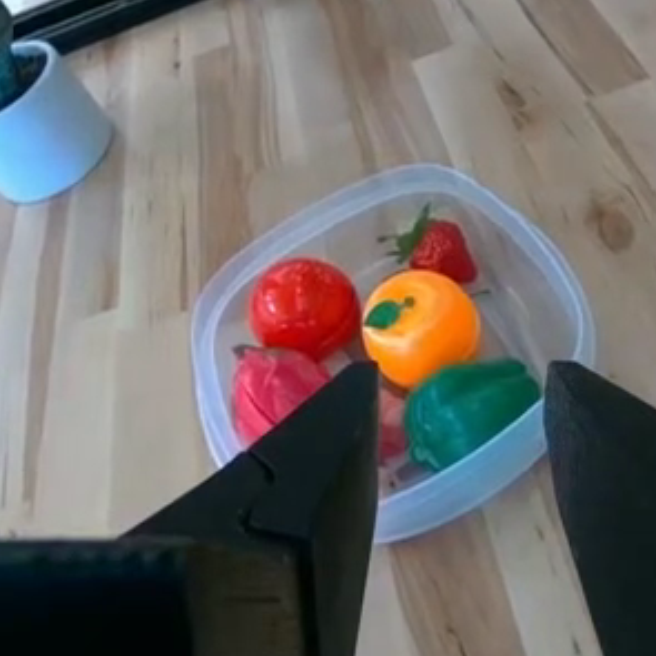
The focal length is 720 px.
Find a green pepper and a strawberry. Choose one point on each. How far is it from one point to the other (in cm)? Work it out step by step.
Green pepper: at (470, 412), depth ≈ 27.3 cm
Strawberry: at (441, 247), depth ≈ 35.6 cm
Difference across the image ≈ 6.6 cm
Depth difference = 35.6 − 27.3 = 8.3 cm
Total distance = √(difference across the image² + depth difference²) = √(6.6² + 8.3²) = 10.6 cm
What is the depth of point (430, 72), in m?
0.499
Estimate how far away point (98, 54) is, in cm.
64.2
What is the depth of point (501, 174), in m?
0.421
